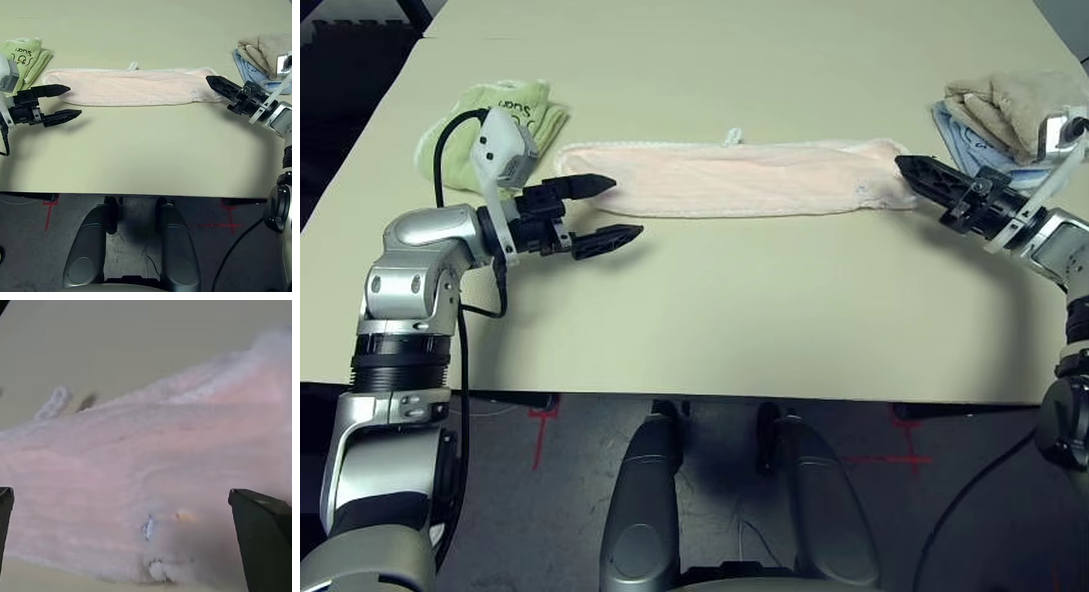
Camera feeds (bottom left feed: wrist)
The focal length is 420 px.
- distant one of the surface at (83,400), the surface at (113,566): surface at (83,400)
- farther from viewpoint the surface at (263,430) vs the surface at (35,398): surface at (35,398)
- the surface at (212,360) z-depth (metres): 0.231
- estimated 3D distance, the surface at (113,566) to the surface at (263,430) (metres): 0.093
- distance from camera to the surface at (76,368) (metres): 0.395
